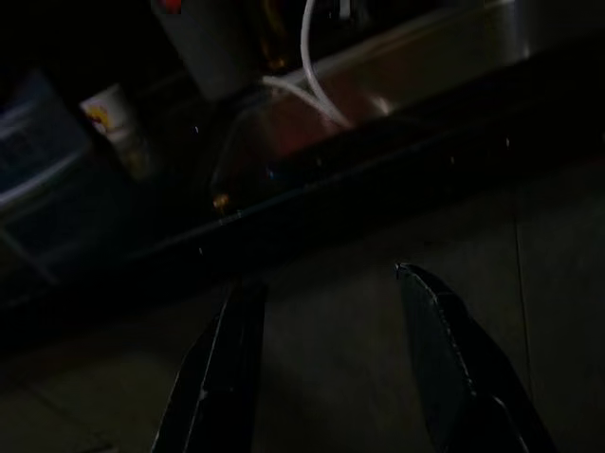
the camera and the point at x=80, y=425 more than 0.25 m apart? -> Yes
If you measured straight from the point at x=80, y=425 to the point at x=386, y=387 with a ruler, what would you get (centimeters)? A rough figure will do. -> My estimate is 36 cm.
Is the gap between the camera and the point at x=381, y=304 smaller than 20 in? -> Yes
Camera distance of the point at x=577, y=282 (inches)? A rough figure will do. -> Maybe 14 in.
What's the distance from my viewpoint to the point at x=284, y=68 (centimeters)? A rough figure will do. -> I'd say 67 cm.
